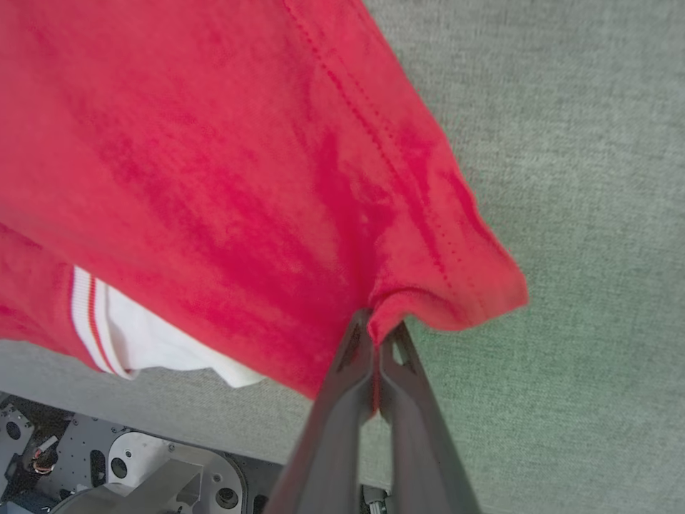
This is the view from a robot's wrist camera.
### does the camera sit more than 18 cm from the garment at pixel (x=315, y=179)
No

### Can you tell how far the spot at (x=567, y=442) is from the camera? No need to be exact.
About 12 cm

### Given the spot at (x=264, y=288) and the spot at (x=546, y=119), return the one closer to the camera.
The spot at (x=546, y=119)

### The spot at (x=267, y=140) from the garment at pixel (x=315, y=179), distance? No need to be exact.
About 2 cm

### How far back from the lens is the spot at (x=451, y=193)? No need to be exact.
About 10 cm

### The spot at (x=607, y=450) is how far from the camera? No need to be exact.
About 12 cm

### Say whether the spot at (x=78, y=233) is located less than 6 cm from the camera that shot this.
No

